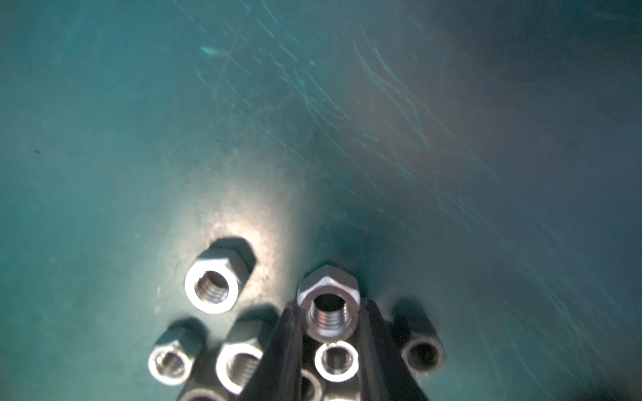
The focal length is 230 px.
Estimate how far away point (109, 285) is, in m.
0.10
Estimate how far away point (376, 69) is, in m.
0.08
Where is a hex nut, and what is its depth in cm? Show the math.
Position in the image: (326, 323)
Edges: (300, 309), (360, 297)
Apparent size = √((360 - 300)² + (309 - 297)²) = 61 px
Actual size ≈ 2.3 cm
Depth = focal length · actual size / apparent size = 230 · 2.3 / 61 = 8.7 cm
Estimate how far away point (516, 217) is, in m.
0.09
